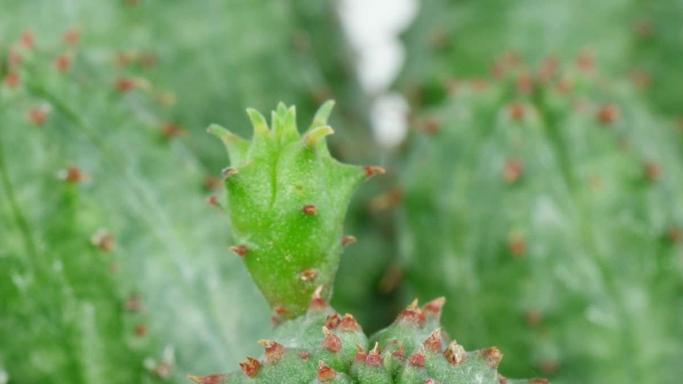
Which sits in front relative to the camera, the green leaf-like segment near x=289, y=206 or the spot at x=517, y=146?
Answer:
The green leaf-like segment near x=289, y=206.
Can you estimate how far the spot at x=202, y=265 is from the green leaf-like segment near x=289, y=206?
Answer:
2.2 cm.
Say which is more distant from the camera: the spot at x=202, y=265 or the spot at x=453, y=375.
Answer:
The spot at x=202, y=265.
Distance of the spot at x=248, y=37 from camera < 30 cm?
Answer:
Yes.
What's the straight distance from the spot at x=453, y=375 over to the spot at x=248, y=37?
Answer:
5.7 cm.
